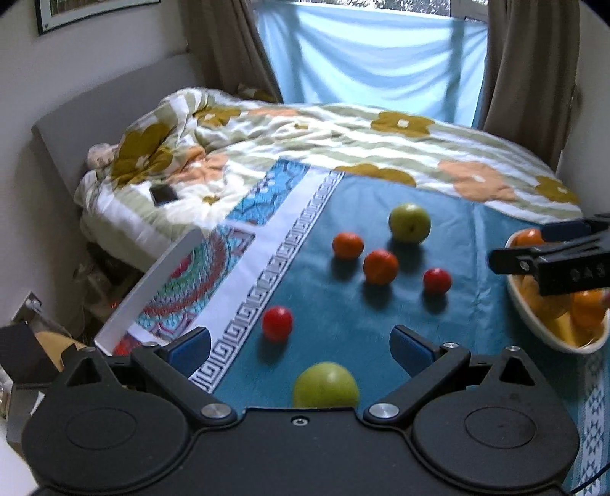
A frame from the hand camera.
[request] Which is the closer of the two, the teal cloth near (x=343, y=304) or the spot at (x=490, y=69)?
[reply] teal cloth near (x=343, y=304)
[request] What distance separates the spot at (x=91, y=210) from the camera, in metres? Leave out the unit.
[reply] 0.826
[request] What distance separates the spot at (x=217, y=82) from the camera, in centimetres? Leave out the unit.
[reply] 150.9
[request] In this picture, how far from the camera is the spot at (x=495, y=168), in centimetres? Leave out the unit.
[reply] 83.0
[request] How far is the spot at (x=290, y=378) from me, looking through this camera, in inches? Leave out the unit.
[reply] 9.6
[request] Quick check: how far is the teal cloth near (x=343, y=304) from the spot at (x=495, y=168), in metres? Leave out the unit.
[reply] 0.955
